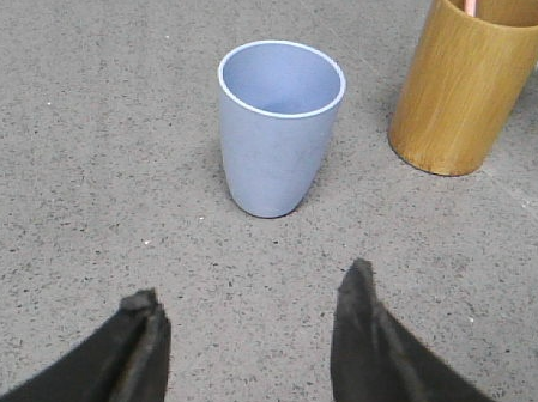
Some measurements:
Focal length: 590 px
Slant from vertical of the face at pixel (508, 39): 3 deg
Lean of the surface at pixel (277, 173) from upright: 8 deg
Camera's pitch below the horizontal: 47 deg
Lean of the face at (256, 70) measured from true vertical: 7 deg
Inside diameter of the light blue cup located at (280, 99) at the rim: 7.3 cm
